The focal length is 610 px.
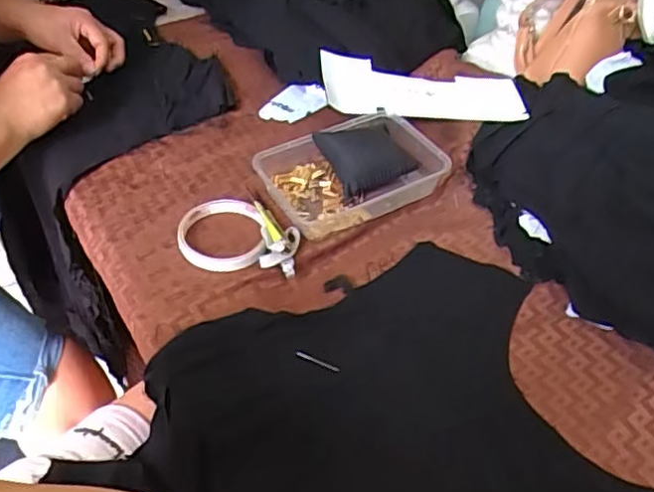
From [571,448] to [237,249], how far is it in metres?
0.320

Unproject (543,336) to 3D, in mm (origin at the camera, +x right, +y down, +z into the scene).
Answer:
(187, 78, 529)

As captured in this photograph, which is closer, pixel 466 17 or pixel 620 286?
pixel 620 286

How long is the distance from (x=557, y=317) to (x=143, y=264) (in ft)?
1.217

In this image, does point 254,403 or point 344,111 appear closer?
point 254,403

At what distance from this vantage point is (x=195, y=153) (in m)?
0.667

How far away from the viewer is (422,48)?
77.7cm

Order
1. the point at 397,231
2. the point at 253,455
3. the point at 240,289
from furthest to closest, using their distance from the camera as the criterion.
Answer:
the point at 397,231
the point at 240,289
the point at 253,455

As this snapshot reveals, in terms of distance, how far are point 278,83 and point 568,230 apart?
0.391 meters

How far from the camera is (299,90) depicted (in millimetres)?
743

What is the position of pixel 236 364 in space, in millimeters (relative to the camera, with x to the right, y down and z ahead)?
(-71, 92, 477)

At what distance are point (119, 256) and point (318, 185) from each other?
207 mm

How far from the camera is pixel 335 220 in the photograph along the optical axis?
0.594 meters

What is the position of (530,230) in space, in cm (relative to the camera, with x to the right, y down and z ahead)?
(18.5, -1.4, 55.5)

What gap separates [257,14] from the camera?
850mm

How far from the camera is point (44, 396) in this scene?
702mm

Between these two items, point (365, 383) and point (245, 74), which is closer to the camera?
point (365, 383)

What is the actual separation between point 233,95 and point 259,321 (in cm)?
34.3

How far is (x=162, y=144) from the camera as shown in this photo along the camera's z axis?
0.675 meters

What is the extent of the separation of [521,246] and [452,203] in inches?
3.86

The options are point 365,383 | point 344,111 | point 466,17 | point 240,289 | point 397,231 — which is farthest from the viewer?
point 466,17

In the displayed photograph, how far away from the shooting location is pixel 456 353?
20.30 inches

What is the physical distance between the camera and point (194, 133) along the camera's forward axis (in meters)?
0.683
